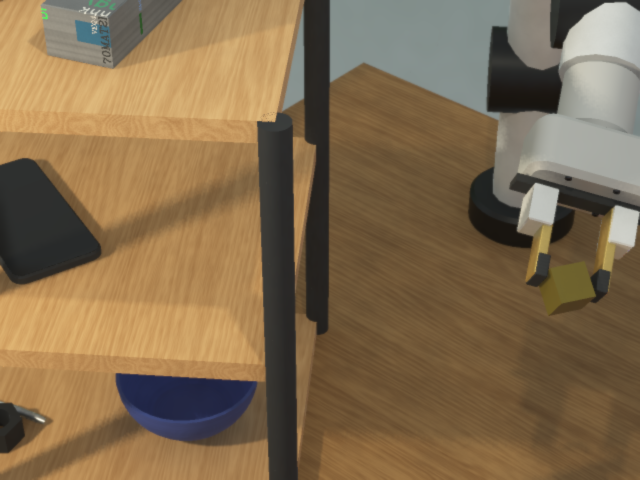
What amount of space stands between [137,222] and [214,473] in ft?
0.707

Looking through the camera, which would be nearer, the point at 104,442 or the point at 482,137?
the point at 104,442

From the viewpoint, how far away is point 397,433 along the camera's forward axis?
1.157 metres

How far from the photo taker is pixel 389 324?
1268mm

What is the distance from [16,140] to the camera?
113.5 cm

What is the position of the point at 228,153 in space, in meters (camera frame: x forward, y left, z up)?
(1.120, 0.075, 0.071)

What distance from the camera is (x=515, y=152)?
1318 mm

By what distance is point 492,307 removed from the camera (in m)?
1.288

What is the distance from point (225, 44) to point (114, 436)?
40.3cm

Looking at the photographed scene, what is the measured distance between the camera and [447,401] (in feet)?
3.896

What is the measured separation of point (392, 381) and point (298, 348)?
0.089 metres

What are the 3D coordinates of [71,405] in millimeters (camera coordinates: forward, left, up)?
(1161, 211, -141)

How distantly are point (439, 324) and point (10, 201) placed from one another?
0.424m

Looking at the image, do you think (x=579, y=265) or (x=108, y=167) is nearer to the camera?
(x=579, y=265)

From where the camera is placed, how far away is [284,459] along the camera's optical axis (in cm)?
95.7

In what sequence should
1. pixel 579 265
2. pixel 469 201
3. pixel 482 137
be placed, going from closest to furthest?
1. pixel 579 265
2. pixel 469 201
3. pixel 482 137

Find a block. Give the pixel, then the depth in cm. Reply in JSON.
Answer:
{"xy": [567, 288], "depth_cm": 89.8}

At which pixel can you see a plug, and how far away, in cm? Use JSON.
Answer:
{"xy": [30, 415], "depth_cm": 114.2}

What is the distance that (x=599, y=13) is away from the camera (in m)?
0.961
